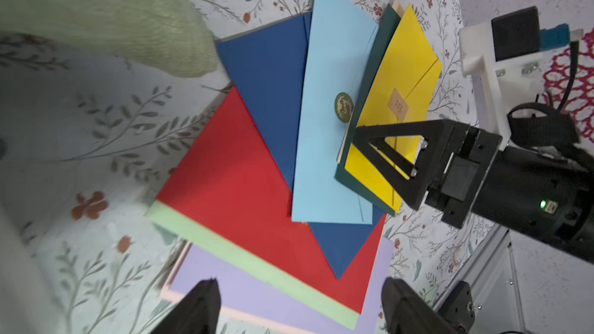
Q1. Quick one: in the hand's frame, is the lilac envelope located at x=259, y=300 up or down from the tool line, and how far? No need to be exact. Tell me briefly.
A1. 9 centimeters down in the wrist view.

Q2. Camera view: the lilac envelope located at x=259, y=300 left or right of the gripper? Tell me briefly.
A2. Left, that's it.

Q3. How should I move, left or right, to get my gripper in line with the red envelope located at x=248, y=185? Tell me briefly.
A3. Should be left.

Q4. In gripper-forward terms, how far away is the red envelope located at x=248, y=185 from the tips? No need to be exact. Tell me briefly.
A4. Roughly 9 centimeters.

